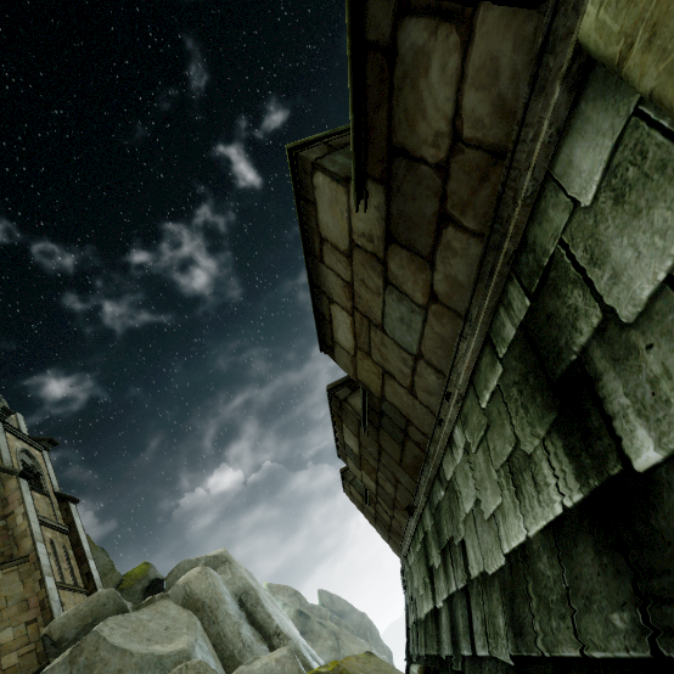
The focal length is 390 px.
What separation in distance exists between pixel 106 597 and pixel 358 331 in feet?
58.1

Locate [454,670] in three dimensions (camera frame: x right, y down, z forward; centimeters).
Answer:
(98, 279, 337)

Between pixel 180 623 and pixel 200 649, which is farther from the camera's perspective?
pixel 180 623

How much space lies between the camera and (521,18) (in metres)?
1.37

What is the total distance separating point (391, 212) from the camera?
2491 millimetres

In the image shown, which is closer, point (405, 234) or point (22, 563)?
point (405, 234)

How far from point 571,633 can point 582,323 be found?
1.08m

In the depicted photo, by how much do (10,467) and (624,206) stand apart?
83.5 ft

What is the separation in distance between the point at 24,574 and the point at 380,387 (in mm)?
20007

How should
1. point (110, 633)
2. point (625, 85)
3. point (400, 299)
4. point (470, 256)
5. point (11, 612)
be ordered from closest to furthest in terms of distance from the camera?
point (625, 85)
point (470, 256)
point (400, 299)
point (110, 633)
point (11, 612)

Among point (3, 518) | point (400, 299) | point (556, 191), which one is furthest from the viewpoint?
point (3, 518)

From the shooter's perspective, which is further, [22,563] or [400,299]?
[22,563]

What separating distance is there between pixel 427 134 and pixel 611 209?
3.68ft

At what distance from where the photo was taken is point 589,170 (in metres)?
1.14

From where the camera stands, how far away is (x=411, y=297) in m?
2.82

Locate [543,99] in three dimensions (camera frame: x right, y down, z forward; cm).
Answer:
(75, -86, 142)

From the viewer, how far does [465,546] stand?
9.69 ft

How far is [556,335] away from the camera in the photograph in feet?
4.66

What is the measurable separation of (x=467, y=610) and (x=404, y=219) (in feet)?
9.26

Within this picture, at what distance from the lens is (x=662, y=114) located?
892mm

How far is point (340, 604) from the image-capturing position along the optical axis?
70.8 meters

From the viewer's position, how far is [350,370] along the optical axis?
4.60 m

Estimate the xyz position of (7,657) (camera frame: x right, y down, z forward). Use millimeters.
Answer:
(-11676, 11340, 13680)
